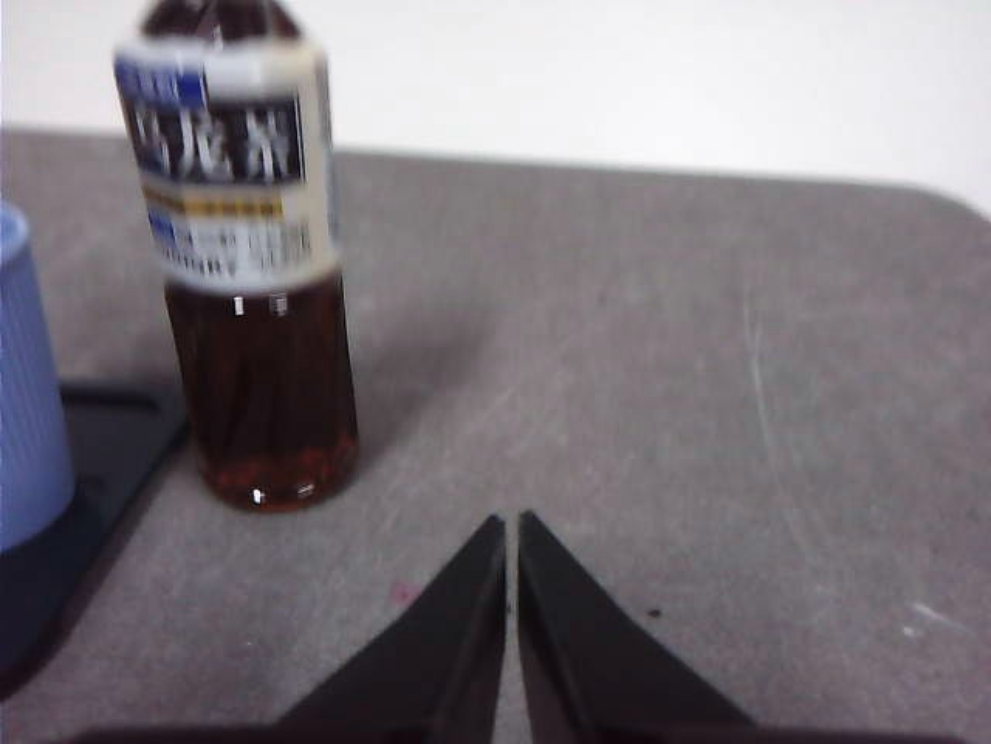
Query: Would the label have to shift to the right or to the left to be centred horizontally in the shot?
Result: Right
Query: Does the label measure wider than 1.1 inches?
Result: Yes
Query: Which way sideways should the bottle move so that it sits halfway across the photo horizontally?
Result: Right
